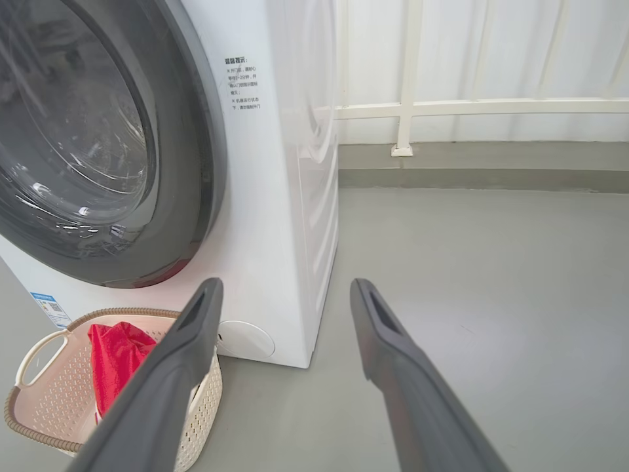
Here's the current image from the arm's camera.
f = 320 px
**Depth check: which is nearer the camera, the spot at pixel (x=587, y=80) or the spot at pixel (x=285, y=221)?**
spot at pixel (x=285, y=221)

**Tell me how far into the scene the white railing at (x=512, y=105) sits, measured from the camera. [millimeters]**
1200

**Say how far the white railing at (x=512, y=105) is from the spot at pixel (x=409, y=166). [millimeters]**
388

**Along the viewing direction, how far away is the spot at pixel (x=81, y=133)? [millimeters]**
429

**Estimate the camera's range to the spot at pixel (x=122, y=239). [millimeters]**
432

